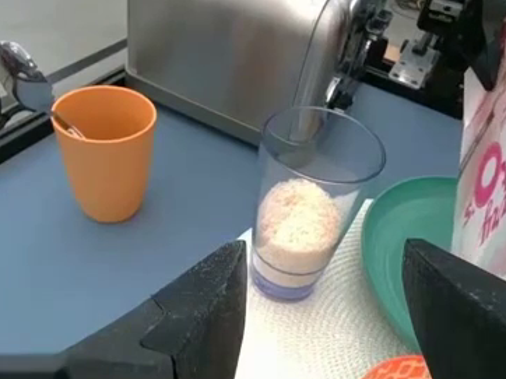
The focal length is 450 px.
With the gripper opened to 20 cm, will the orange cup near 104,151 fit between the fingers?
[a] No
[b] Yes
b
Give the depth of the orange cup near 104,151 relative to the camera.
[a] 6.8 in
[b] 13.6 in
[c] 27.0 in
b
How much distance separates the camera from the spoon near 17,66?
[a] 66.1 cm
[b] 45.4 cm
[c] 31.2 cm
c
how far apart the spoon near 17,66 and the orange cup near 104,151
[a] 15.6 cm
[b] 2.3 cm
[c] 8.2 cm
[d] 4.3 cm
c
